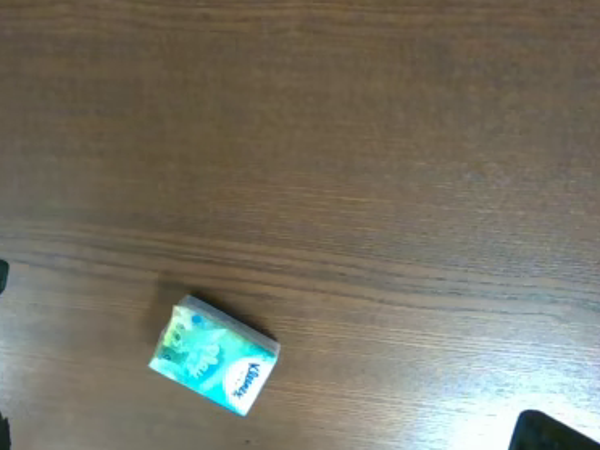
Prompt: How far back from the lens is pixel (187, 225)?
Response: Approximately 35.2 cm.

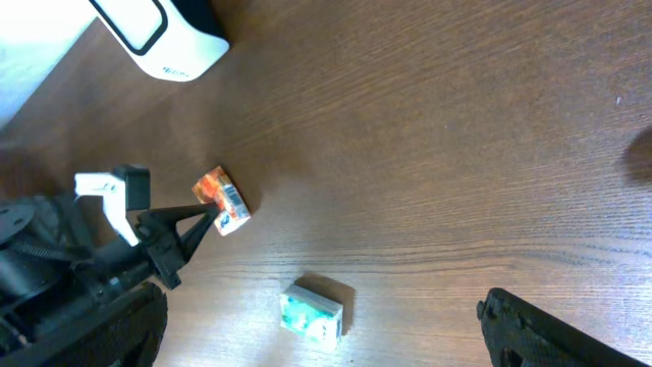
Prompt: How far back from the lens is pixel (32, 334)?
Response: Approximately 27.7 cm.

